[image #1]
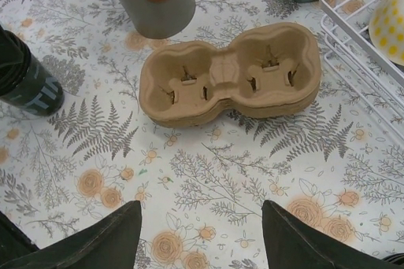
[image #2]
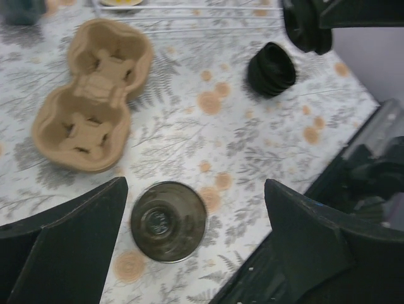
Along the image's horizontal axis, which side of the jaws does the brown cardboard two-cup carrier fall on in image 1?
Right
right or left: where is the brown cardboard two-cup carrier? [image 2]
Left
